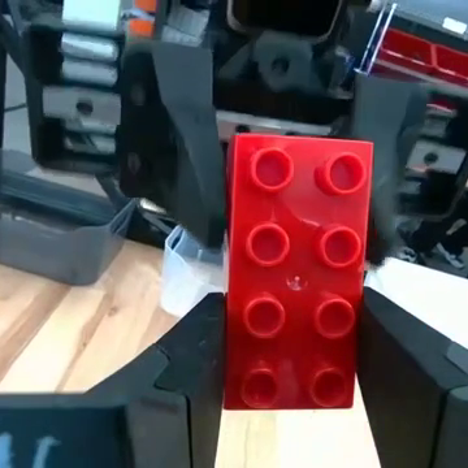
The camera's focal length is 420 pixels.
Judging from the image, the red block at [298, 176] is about 0.060 m long.
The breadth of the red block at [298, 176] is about 0.029 m.
